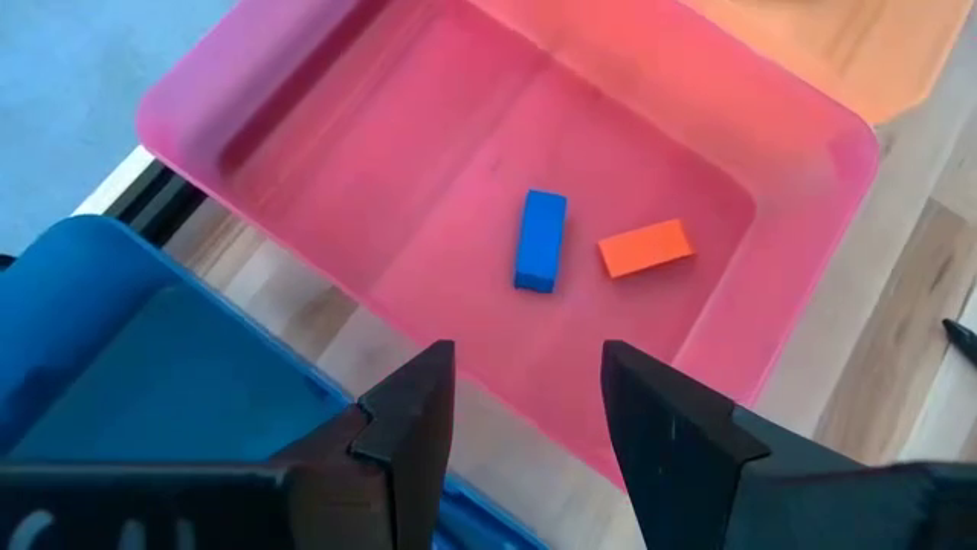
How far should the jaws open to grab the orange-red eraser seen at x=643, y=246? Reply in plain English.
The orange-red eraser seen at x=643, y=246 is approximately 21 millimetres in width.
how long is the thing, the orange-red eraser seen at x=643, y=246
Reply in plain English.
Measured along its longest side, the orange-red eraser seen at x=643, y=246 is about 45 millimetres.
The pink bin seen at x=794, y=260 and the orange-red eraser seen at x=643, y=246: which is further from the camera? Reply in plain English.
Comparing the pink bin seen at x=794, y=260 with the orange-red eraser seen at x=643, y=246, the object at greater depth is the orange-red eraser.
At what distance from the camera does the blue eraser seen at x=539, y=240 appear? Reply in plain English.
Measured from the camera, the blue eraser seen at x=539, y=240 is 245 millimetres away.
